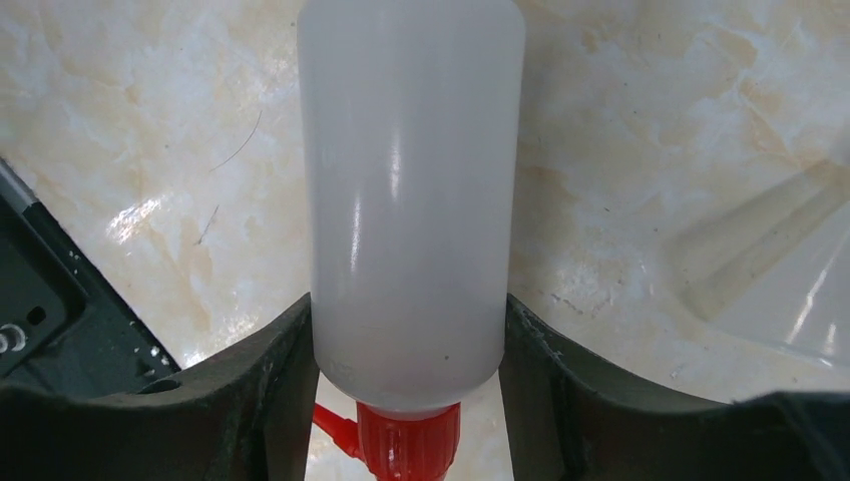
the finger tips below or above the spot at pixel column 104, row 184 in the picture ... below
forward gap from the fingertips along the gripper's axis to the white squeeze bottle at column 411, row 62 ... 0.5 in
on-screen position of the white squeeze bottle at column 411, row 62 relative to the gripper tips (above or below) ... above
